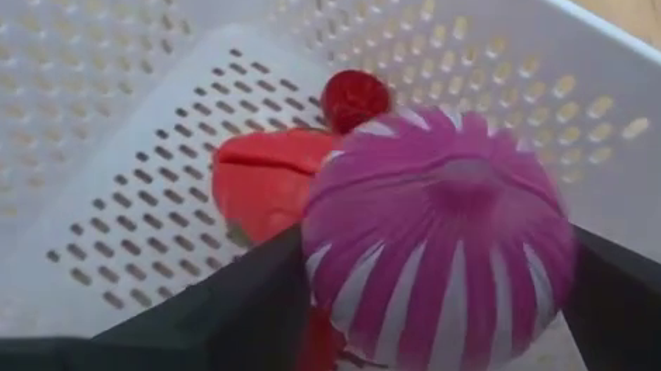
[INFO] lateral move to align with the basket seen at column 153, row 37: 98 millimetres to the left.
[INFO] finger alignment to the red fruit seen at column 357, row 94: 24 millimetres to the left, then 19 millimetres up.
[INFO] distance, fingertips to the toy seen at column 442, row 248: 35 millimetres.
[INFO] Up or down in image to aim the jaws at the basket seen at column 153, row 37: Up.
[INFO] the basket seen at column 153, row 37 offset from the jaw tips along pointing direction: 74 millimetres.
